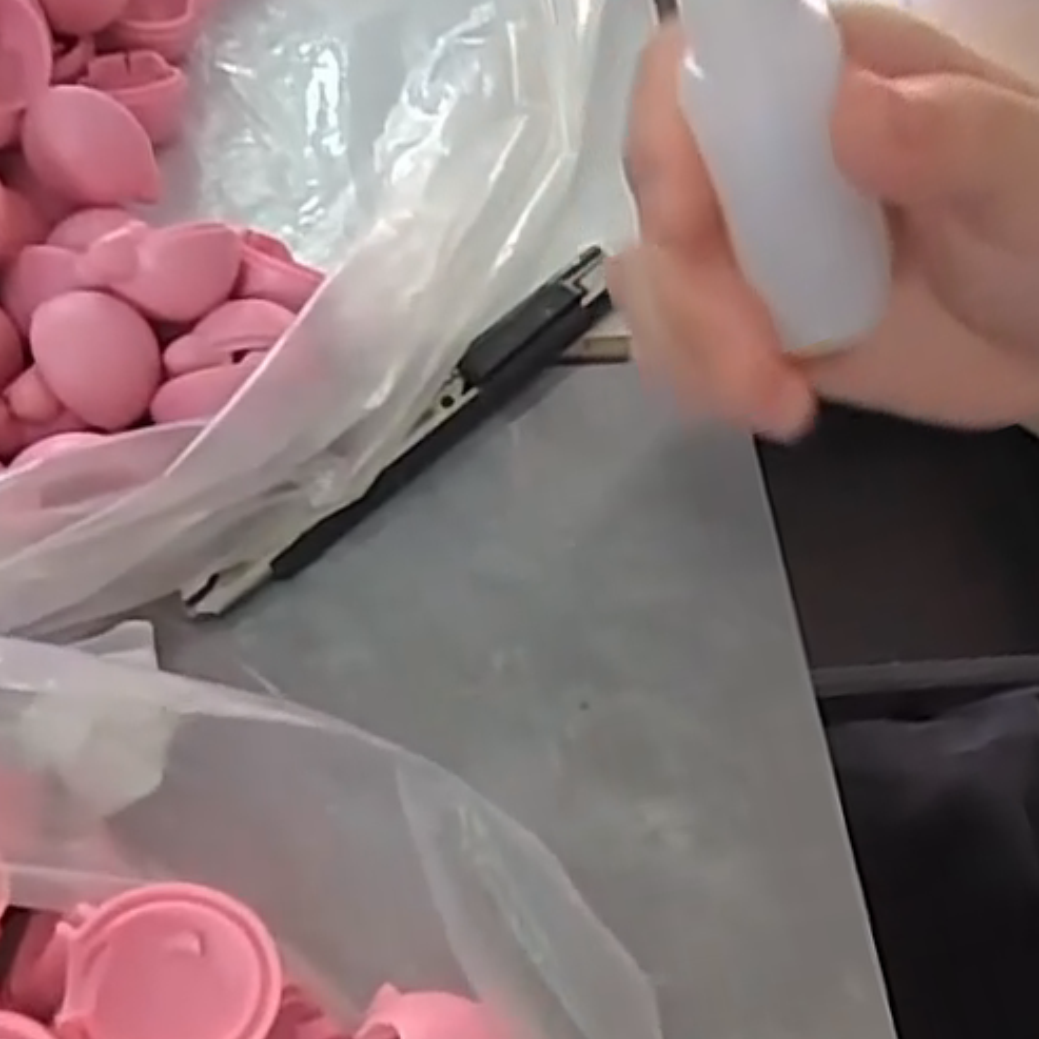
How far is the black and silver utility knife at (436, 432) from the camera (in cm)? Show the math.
Edge pixels: (190, 618), (606, 270)
True size across the line of sight ≈ 12.0 cm
Size in the image = √((606 - 190)² + (618 - 270)²) = 542 px
Focal length ≈ 1250 px
Depth = focal length × true size / size in the image = 1250 × 12.0 / 542 = 27.7 cm
